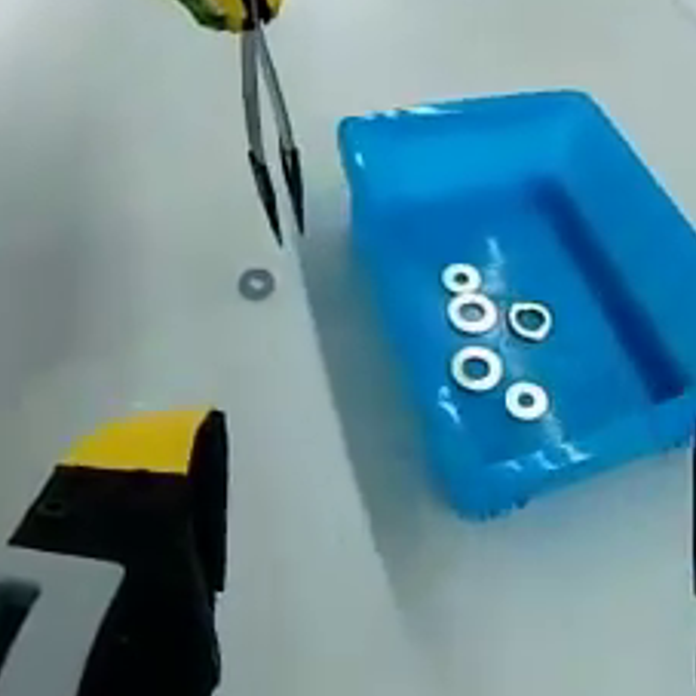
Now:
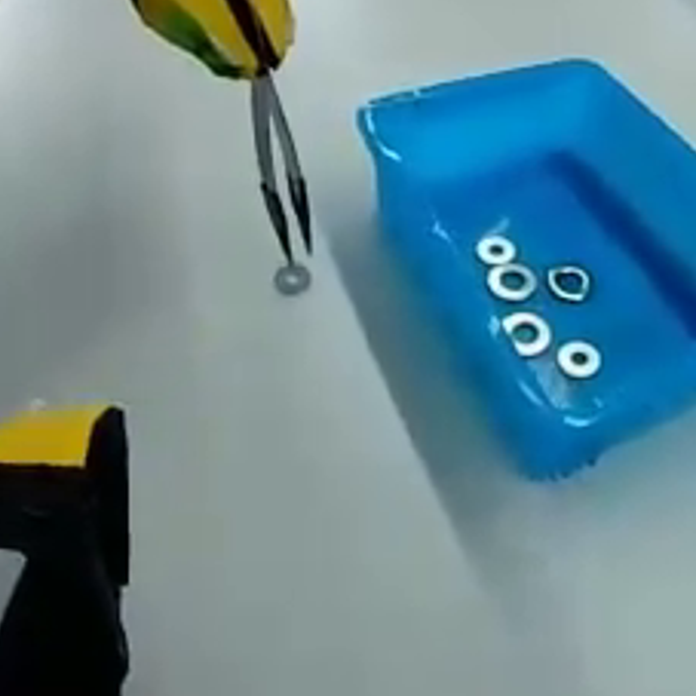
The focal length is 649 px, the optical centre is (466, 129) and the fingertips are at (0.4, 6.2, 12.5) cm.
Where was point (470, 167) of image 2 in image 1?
[447, 190]
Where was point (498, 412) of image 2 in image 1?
[435, 446]
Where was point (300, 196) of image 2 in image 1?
[293, 169]
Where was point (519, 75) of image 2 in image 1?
[508, 101]
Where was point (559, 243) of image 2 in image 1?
[526, 278]
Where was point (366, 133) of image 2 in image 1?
[344, 146]
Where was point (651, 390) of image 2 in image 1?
[595, 442]
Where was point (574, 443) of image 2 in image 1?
[508, 485]
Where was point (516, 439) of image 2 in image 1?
[449, 476]
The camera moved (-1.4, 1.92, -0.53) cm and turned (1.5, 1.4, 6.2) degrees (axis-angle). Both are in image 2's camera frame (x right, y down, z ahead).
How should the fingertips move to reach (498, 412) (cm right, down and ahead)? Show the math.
Same point in image 1: (435, 446)
Lens distortion: too large to triangulate
Estimated depth ~ 20.2 cm
Right of the camera ~ 1.0 cm
Down from the camera ~ 9.5 cm
From the fingertips = (right, down, depth) - fingertips = (1.0, 9.5, 20.2) - (0.4, 6.2, 12.5) = (0.6, 3.3, 7.7) cm
Between the fingers? no
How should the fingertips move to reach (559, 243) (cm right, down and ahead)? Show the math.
Same point in image 1: (526, 278)
Lens distortion: small
Without the rotation = (526, 278) rotated by (-1.5, -1.4, -6.2) degrees = (527, 289)
Disparity in y = 289 - 243 = 46 px
Pixels from centre = 289 - 129 = 160 px
Depth = (focal length * move down - pixels from centre * move ahead) / disparity = (649 * 1.92 - 160 * (-0.53)) / 46 = (1246.08 - (-84.8)) / 46 = 1330.88 / 46 = 28.9 cm
Right of the camera = (x - centre x) * depth / focal length = (559 - 466) * 28.9 / 649 = 4.1 cm
Down from the camera = (y - centre y) * depth / focal length = (243 - 129) * 28.9 / 649 = 5.1 cm
From the fingertips = (right, down, depth) - fingertips = (4.1, 5.1, 28.9) - (0.4, 6.2, 12.5) = (3.7, -1.1, 16.4) cm
Between the fingers? no
